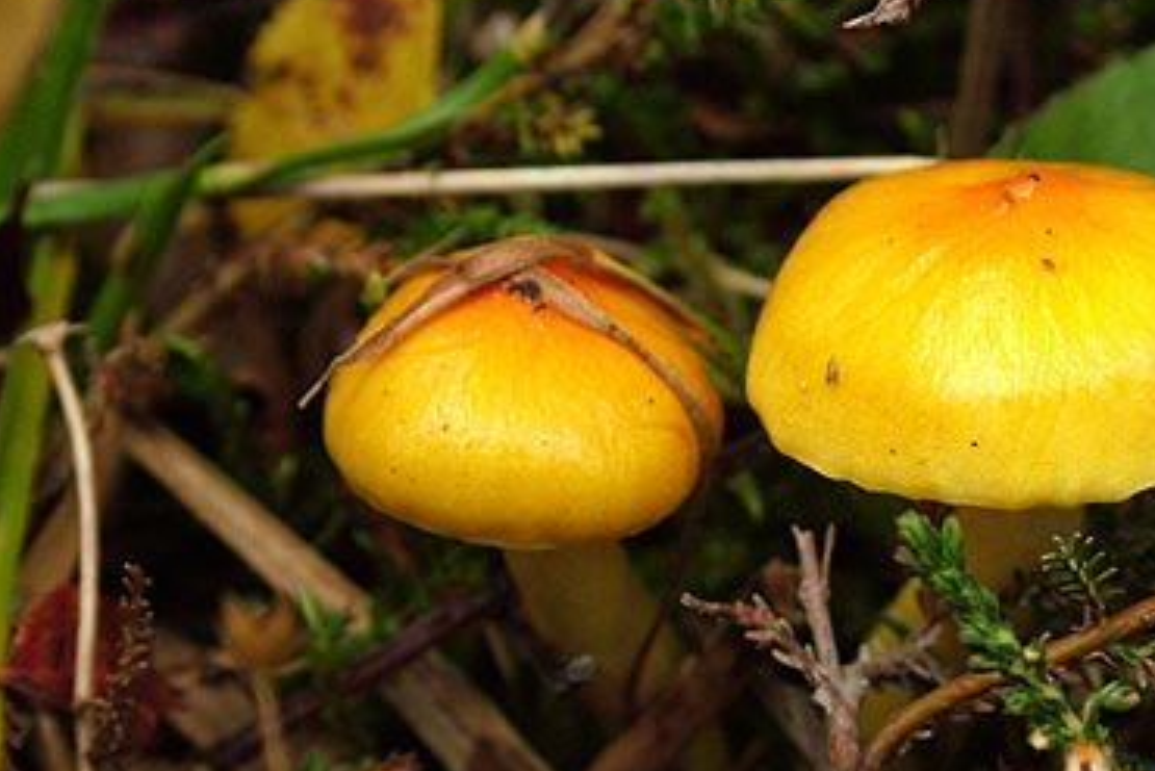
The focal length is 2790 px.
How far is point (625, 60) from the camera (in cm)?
17.8
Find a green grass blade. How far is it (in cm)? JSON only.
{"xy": [266, 170], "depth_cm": 17.3}
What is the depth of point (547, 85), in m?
0.18
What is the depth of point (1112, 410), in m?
0.14
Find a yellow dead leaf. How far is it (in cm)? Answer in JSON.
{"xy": [341, 60], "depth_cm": 18.4}
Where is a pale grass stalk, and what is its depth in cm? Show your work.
Location: (550, 179)
Endpoints: (32, 191), (931, 160)
Size in pixels = √((931 − 32)² + (191 − 160)²) = 900 px
Real size ≈ 5.4 cm
Depth = focal length × real size ÷ size in pixels = 2790 × 5.4 ÷ 900 = 16.7 cm
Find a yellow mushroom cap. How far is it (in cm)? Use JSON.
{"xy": [1025, 335], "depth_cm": 13.6}
